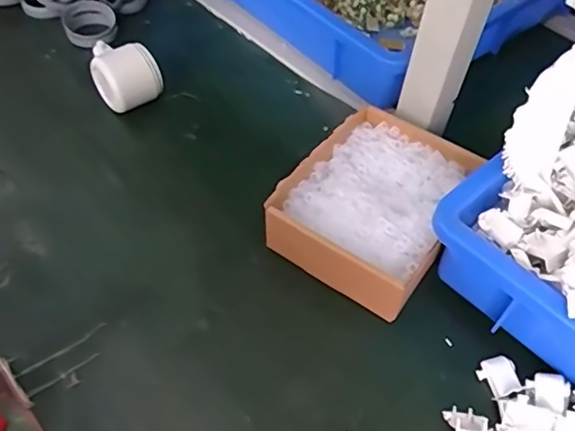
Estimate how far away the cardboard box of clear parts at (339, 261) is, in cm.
46.2
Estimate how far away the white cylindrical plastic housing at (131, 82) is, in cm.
55.0
